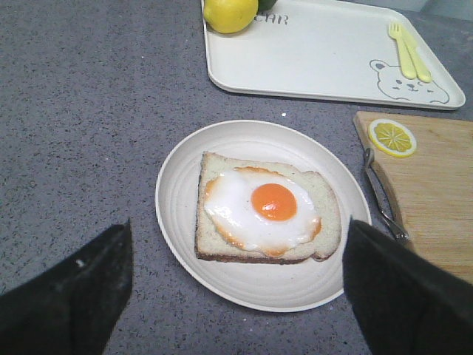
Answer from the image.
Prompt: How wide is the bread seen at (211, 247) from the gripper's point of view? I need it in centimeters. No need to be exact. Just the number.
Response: 13

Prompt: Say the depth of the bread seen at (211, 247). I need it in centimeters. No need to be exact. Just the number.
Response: 29

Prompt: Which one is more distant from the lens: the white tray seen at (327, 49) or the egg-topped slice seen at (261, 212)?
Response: white tray

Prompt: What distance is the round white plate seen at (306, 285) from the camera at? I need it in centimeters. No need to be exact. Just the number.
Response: 30

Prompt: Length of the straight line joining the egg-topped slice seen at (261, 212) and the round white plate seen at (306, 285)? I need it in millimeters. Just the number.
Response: 70

